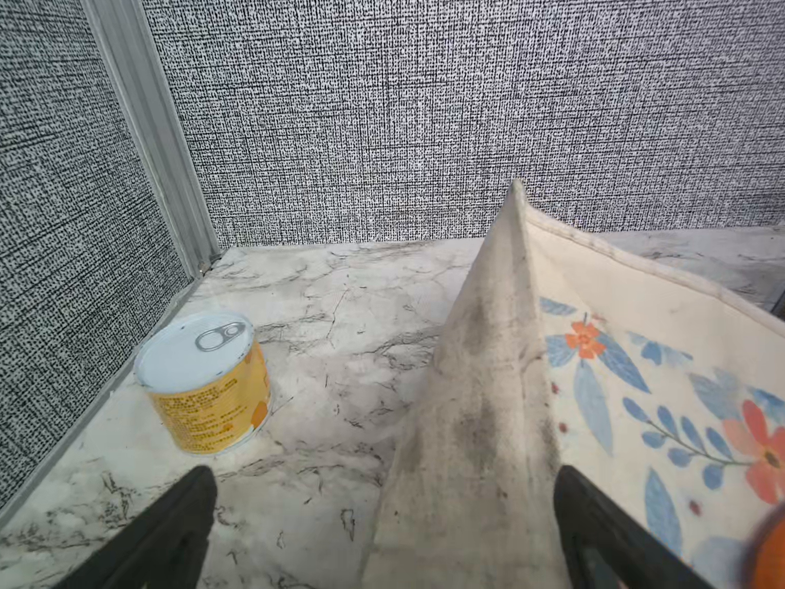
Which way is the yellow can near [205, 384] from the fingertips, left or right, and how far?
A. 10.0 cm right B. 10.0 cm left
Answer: B
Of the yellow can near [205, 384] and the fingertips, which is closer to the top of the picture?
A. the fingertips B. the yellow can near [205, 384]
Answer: B
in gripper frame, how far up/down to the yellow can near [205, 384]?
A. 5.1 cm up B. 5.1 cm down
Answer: B
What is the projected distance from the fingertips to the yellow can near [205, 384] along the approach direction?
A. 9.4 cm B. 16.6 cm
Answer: A
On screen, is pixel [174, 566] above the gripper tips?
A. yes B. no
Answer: B
